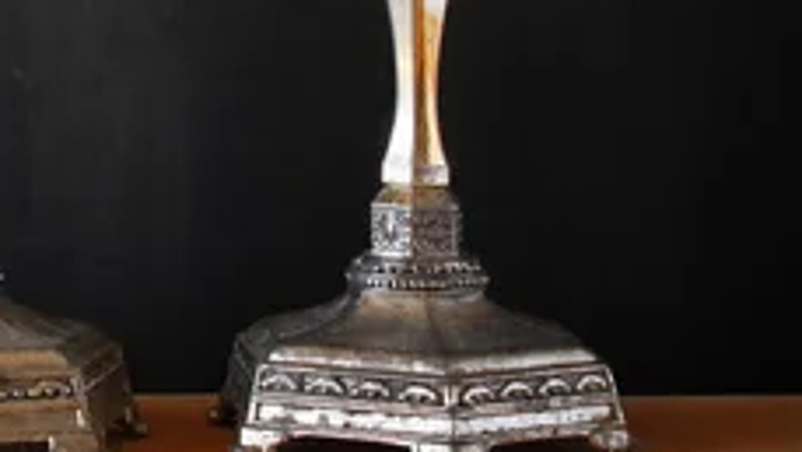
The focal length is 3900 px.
distance camera to the silver candlestick at (418, 250) = 135 cm
